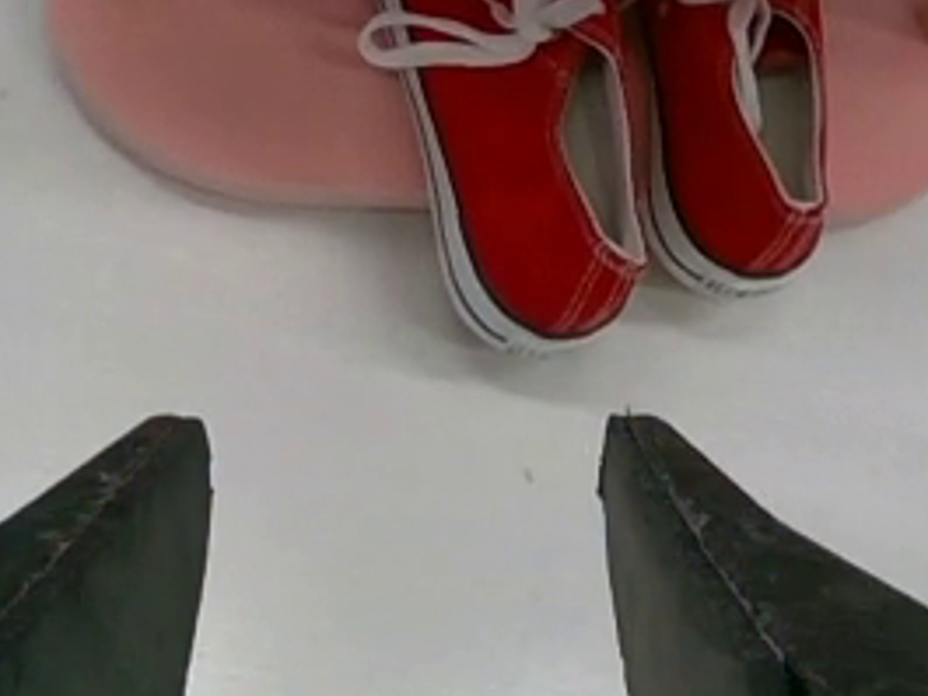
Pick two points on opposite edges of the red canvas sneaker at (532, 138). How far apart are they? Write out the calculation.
Real size ≈ 7.4 cm
Edge pixels: (421, 149), (630, 129)
Size in pixels = √((630 - 421)² + (149 - 129)²) = 210 px
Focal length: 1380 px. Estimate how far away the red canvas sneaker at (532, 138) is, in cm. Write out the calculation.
Depth = focal length · real size / size in pixels = 1380 · 7.4 / 210 = 48.6 cm
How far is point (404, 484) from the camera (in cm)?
49.2
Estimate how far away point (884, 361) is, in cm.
55.7
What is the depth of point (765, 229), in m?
0.467
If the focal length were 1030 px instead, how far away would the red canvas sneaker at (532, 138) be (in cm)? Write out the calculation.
Depth = focal length · real size / size in pixels = 1030 · 7.4 / 210 = 36.3 cm
